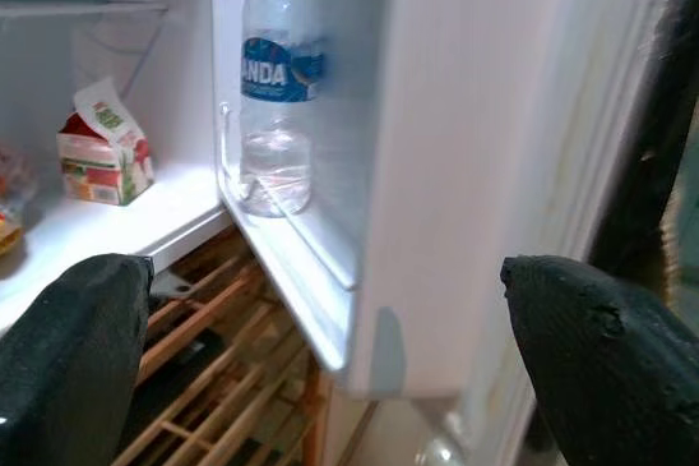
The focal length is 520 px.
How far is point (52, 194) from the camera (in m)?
0.539
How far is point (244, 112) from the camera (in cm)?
44.3
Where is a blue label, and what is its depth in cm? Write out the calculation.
Position in the image: (278, 74)
Edges: (241, 65), (316, 80)
Size in pixels = sqrt((316 - 241)**2 + (80 - 65)**2) = 76 px
Real size ~ 6.2 cm
Distance from the camera = focal length * real size / size in pixels = 520 * 6.2 / 76 = 42.4 cm
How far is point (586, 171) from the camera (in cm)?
20.6
